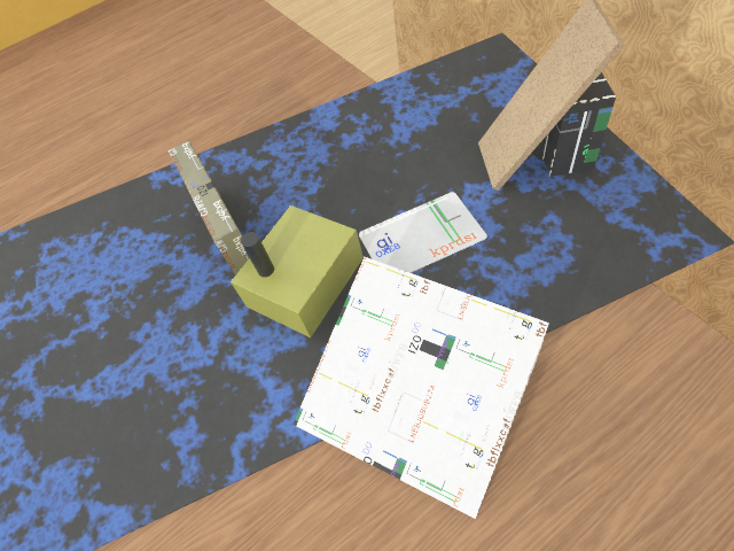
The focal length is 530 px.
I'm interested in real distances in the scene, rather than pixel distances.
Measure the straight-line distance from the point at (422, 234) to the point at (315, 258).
0.09m
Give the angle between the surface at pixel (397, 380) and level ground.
21 degrees
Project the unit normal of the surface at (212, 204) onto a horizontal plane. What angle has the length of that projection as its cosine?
90 degrees
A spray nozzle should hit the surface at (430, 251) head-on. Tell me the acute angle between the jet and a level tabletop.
90 degrees
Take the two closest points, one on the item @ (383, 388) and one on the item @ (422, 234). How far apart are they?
0.01m
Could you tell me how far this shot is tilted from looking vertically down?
34 degrees
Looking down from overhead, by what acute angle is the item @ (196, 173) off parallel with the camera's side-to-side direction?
61 degrees
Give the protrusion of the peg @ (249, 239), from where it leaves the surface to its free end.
0.04m
